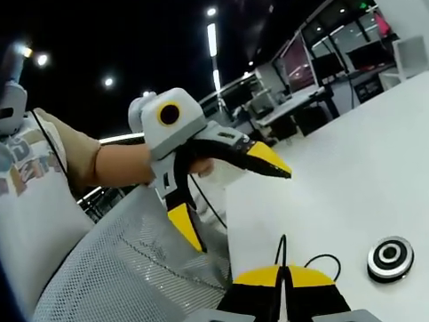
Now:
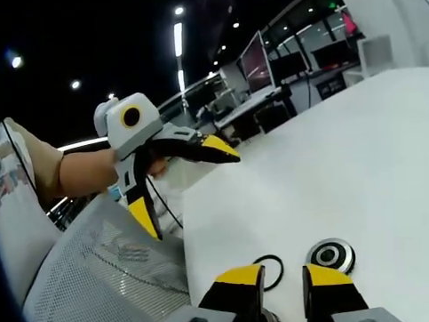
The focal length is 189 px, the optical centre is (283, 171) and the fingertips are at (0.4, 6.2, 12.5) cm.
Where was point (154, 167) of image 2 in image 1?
[196, 167]
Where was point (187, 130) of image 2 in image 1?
[233, 132]
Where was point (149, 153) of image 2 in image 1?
[191, 153]
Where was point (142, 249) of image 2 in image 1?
[182, 245]
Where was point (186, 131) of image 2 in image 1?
[231, 133]
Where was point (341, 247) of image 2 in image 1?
[402, 245]
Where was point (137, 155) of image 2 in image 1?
[177, 154]
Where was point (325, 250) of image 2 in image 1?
[387, 247]
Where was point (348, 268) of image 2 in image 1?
[406, 268]
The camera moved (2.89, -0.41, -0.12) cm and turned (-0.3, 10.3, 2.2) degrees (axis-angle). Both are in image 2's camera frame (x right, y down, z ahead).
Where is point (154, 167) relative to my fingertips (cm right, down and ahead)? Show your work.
Match in image 1: (196, 167)
Lens distortion: too large to triangulate
Depth by eye ~ 22.4 cm
Right of the camera ~ -18.6 cm
Down from the camera ~ -0.5 cm
Offset = (right, down, depth) - fingertips = (-18.6, -0.5, 22.4) - (0.4, 6.2, 12.5) = (-19.0, -6.7, 9.9) cm
Is that point where the fingertips would close? no
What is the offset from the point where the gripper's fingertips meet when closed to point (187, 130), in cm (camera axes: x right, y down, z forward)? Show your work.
Match in image 1: (233, 132)
Lens distortion: too large to triangulate
Depth by eye ~ 21.0 cm
Right of the camera ~ -12.0 cm
Down from the camera ~ -5.1 cm
Offset = (right, down, depth) - fingertips = (-12.0, -5.1, 21.0) - (0.4, 6.2, 12.5) = (-12.4, -11.3, 8.5) cm
Is that point where the fingertips would close? no
